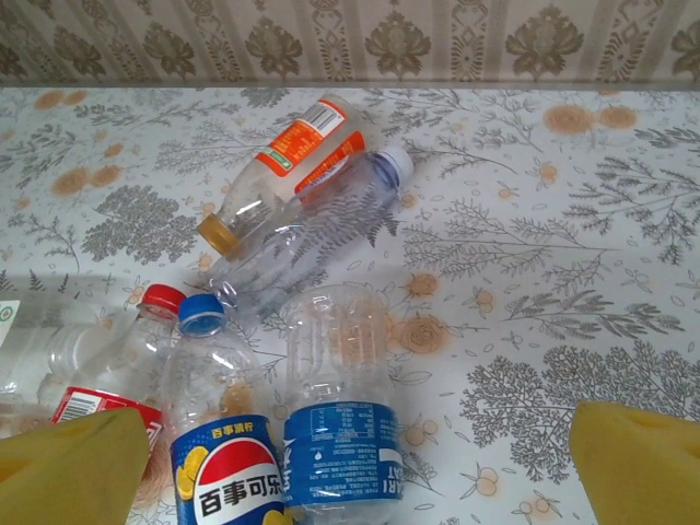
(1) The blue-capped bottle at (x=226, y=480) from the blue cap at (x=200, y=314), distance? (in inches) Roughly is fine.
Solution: 4 in
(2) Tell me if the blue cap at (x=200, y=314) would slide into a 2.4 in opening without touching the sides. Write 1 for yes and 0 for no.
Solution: 1
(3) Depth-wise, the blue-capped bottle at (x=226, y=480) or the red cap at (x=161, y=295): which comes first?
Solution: the blue-capped bottle
